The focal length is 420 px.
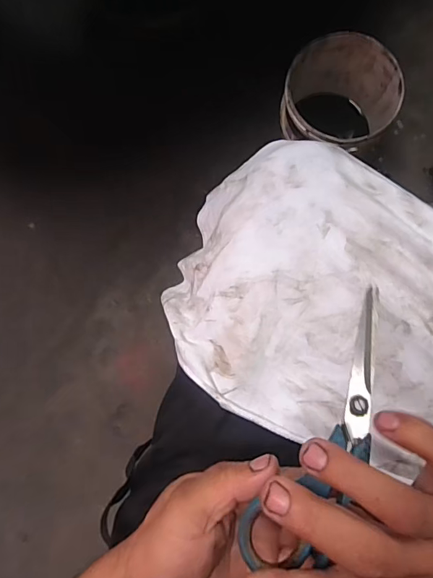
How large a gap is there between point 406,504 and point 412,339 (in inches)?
8.71

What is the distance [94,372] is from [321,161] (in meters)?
0.578

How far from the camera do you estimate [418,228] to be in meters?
0.393

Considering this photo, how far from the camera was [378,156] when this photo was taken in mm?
786

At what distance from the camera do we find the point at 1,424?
2.709 ft

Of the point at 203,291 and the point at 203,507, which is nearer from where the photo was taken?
the point at 203,507

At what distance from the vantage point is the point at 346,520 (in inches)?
7.68

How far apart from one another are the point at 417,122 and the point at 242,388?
0.668 meters

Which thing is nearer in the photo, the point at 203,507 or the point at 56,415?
the point at 203,507

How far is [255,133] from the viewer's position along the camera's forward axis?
0.837 m

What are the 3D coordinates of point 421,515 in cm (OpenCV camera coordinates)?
(9.2, 9.9, 19.0)

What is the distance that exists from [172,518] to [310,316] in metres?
0.207

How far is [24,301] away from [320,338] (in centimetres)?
62.6

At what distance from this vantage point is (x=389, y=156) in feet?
2.580

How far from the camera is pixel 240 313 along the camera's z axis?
0.400 m

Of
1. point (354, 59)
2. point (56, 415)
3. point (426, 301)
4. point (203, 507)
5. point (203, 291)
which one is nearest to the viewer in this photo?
point (203, 507)

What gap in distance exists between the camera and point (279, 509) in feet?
0.667

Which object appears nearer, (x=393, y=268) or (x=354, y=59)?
(x=393, y=268)

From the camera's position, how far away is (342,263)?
0.390 meters

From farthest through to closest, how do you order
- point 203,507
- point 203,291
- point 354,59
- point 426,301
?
point 354,59 → point 203,291 → point 426,301 → point 203,507

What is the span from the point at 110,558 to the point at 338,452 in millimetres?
168

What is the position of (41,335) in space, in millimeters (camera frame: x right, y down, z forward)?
(-319, 80, 823)

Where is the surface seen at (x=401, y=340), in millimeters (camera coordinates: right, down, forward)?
(173, 46, 385)
